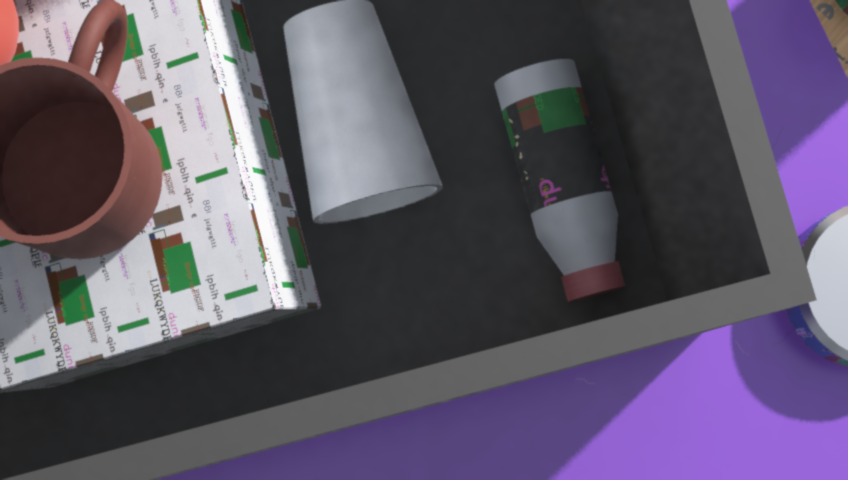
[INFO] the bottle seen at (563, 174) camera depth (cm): 71.6
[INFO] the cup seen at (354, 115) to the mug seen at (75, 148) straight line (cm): 13.3
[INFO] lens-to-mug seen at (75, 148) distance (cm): 66.2
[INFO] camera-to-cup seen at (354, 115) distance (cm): 69.9
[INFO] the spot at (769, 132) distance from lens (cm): 76.5
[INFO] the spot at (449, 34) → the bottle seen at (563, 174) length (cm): 10.9
